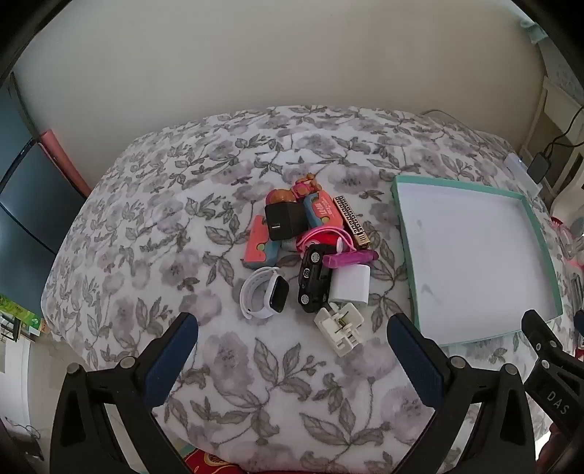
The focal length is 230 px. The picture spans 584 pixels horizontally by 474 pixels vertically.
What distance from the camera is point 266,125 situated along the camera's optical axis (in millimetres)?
466

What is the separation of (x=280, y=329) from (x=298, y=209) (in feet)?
0.474

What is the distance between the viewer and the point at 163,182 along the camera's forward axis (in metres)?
0.427

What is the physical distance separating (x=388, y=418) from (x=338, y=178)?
0.337 meters

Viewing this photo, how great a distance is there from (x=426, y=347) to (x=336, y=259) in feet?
0.490

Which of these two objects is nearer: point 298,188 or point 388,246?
point 388,246

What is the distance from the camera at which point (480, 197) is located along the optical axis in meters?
0.278

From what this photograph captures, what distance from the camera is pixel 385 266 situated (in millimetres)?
260

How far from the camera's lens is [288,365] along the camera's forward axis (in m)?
0.220

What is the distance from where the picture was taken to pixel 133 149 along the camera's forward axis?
589 millimetres

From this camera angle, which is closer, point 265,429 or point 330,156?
point 265,429

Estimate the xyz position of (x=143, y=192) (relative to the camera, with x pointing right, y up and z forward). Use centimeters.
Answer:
(-34.3, 13.5, 42.7)

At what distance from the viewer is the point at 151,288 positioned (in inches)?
11.55

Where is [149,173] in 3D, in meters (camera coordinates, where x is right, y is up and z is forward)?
(-0.359, 0.197, 0.465)

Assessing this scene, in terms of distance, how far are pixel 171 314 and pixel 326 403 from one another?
0.226 m

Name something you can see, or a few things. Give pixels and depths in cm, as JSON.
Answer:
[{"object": "black adapter", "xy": [285, 221], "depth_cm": 25.3}, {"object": "purple tube", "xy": [350, 259], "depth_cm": 23.0}, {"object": "white charger cube", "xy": [349, 284], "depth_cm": 22.8}, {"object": "black toy car", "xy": [314, 279], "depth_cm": 22.9}, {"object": "gold-patterned lighter", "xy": [352, 221], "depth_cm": 27.6}, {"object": "white clip", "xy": [341, 325], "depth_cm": 19.6}]

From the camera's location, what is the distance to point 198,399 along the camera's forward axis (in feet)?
0.677

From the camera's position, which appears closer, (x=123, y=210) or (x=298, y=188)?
(x=298, y=188)
